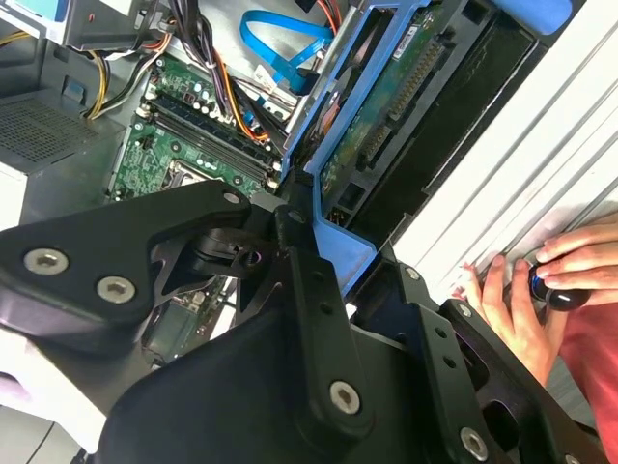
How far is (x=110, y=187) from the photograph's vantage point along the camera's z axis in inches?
17.89

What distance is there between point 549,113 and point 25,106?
0.51 meters

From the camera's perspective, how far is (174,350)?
40.5 centimetres

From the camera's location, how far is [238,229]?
0.12m

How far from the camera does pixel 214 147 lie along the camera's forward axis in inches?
16.00

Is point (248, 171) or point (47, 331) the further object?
point (248, 171)

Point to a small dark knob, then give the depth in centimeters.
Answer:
(555, 295), 42.1 centimeters

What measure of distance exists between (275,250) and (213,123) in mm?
318

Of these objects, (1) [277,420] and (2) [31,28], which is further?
(2) [31,28]

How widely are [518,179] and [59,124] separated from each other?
1.556ft

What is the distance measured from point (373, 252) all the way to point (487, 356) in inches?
1.83

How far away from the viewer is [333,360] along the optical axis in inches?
2.77

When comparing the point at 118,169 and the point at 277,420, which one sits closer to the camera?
the point at 277,420

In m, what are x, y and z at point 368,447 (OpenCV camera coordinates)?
(0.010, 0.037, 0.065)

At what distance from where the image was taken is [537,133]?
1.291 feet

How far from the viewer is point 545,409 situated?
3.51 inches

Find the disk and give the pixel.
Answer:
[386, 106]

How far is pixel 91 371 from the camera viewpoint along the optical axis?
6.4 centimetres

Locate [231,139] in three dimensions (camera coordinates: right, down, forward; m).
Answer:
(-0.080, -0.094, 0.400)
